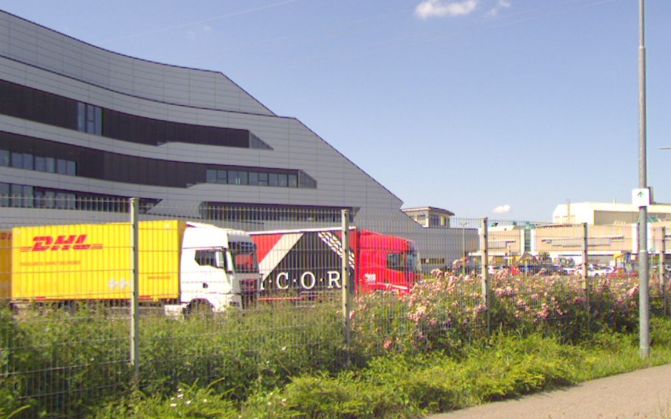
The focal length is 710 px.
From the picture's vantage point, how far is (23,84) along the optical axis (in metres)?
60.5

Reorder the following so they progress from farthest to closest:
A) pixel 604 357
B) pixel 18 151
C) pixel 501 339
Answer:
pixel 18 151 → pixel 604 357 → pixel 501 339

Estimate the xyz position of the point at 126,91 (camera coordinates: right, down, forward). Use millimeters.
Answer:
(-21512, -11703, 74382)

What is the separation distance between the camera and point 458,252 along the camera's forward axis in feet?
30.6

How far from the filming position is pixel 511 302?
10.1 m

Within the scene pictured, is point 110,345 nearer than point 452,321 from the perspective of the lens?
Yes

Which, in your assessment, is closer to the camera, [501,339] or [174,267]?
[501,339]

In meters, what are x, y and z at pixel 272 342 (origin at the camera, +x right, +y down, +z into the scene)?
(-0.65, 1.34, 7.35)

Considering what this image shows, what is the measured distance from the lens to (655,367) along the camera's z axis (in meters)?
9.44

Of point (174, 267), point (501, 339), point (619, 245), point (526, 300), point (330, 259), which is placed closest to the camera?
point (330, 259)

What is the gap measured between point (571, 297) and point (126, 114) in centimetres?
6657

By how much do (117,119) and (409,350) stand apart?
220 feet

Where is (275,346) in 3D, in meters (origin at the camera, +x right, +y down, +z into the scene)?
(-0.64, 1.40, 7.50)

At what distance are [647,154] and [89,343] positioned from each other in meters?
8.26

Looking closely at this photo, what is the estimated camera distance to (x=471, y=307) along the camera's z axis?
969 centimetres

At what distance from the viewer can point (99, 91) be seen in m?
68.6

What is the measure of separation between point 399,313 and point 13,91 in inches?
2288

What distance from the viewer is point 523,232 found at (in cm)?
1024

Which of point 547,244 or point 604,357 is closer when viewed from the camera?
point 604,357

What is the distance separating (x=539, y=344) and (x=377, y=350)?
8.27ft

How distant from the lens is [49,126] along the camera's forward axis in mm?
62573

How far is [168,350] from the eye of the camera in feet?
22.7

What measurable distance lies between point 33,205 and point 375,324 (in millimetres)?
51361
